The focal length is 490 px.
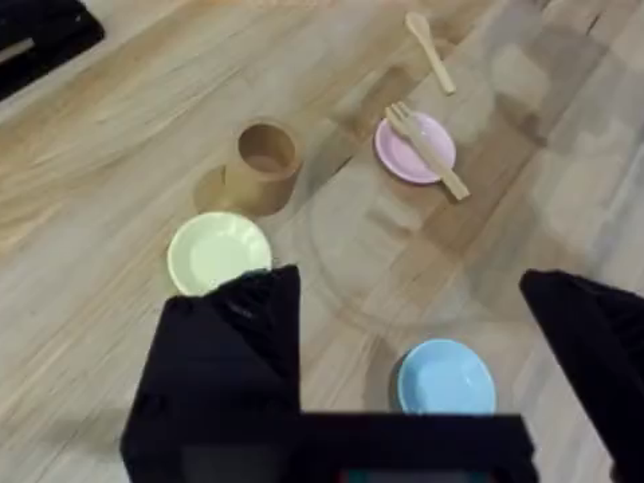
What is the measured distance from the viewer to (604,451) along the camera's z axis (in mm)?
397

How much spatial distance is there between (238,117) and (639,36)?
1.731ft

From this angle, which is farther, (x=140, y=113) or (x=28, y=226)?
(x=140, y=113)

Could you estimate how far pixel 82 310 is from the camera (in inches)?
13.70

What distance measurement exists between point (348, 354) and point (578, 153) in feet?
1.116

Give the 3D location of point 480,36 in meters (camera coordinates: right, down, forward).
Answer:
(0.179, -0.231, 0.563)

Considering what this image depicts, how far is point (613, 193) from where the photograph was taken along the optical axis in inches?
20.18

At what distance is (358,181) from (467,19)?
27.0 centimetres

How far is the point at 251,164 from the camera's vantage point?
409mm

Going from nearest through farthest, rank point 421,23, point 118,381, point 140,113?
1. point 118,381
2. point 140,113
3. point 421,23

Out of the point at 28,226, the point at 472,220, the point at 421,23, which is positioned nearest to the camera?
the point at 28,226

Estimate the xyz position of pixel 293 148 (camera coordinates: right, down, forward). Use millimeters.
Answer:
(-23, -73, 381)

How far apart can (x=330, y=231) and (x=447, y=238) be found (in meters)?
0.108

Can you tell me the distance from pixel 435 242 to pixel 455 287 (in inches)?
1.73

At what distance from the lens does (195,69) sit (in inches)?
17.96

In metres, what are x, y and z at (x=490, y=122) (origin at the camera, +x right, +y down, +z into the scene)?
(0.173, -0.122, 0.513)

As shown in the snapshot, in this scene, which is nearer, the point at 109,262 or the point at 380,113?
the point at 109,262

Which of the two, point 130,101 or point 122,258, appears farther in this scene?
point 130,101

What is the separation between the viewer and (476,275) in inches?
17.19

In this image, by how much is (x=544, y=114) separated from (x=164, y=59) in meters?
0.396

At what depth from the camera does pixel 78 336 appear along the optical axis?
1.116 feet

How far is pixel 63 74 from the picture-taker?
42.2 centimetres

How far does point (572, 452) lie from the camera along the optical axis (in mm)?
390
